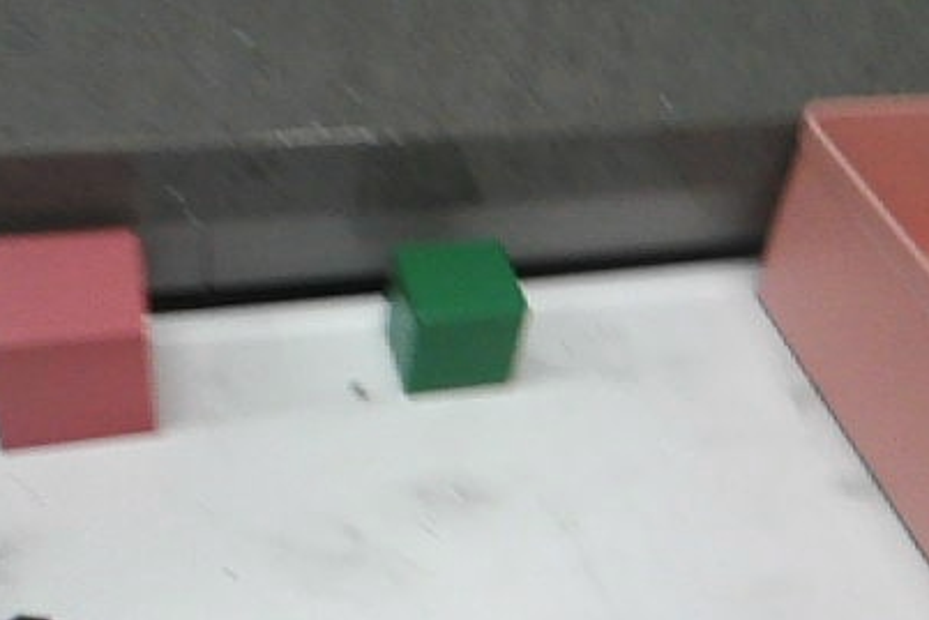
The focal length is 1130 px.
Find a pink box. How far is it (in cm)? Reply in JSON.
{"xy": [58, 303], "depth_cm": 41.6}
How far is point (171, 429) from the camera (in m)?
0.461
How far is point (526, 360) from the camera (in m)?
0.518
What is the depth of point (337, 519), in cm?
44.4
